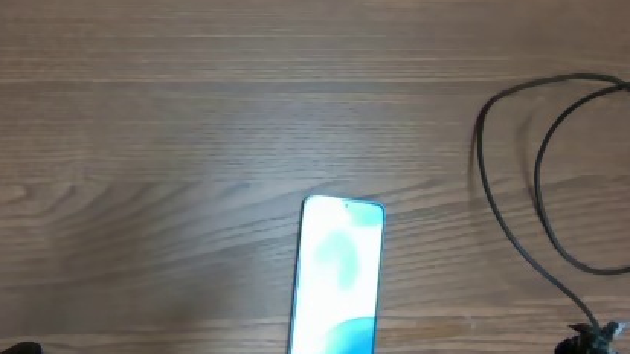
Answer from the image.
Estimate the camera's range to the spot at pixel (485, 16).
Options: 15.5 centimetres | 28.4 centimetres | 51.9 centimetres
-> 51.9 centimetres
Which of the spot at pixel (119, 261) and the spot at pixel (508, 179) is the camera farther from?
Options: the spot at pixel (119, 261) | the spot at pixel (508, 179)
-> the spot at pixel (508, 179)
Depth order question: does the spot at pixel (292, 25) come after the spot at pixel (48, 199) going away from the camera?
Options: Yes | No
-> Yes
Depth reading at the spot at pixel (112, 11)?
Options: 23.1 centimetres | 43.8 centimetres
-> 43.8 centimetres
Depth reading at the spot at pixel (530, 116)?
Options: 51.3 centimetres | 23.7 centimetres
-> 51.3 centimetres
